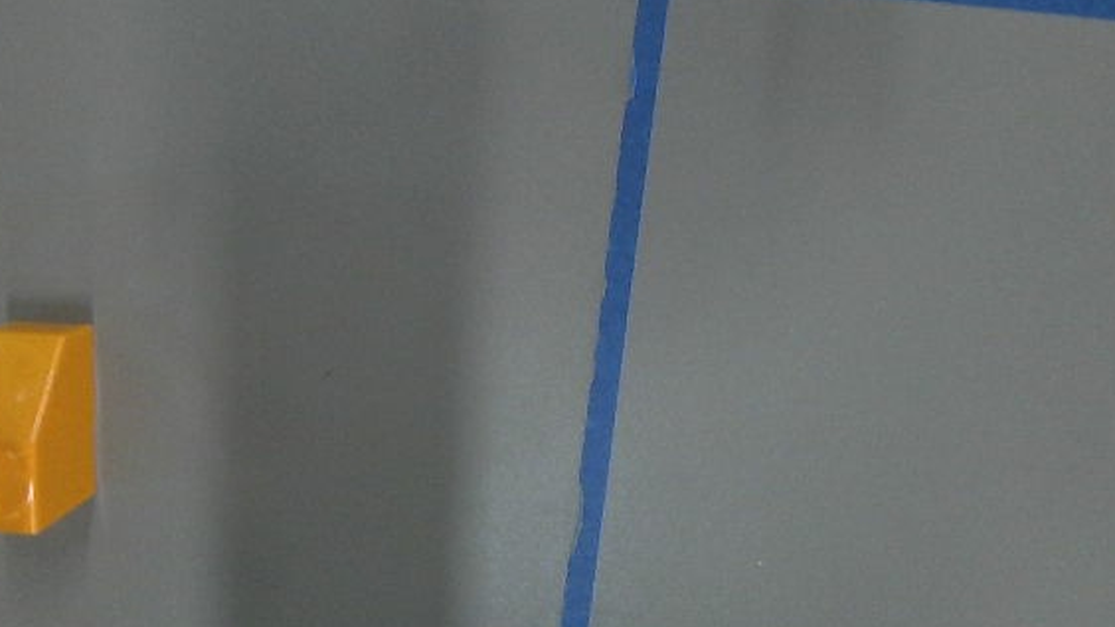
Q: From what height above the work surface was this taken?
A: 311 millimeters
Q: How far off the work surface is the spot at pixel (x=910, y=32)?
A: 0 millimeters
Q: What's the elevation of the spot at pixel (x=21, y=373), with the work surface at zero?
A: 24 millimeters
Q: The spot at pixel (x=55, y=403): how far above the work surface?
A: 23 millimeters
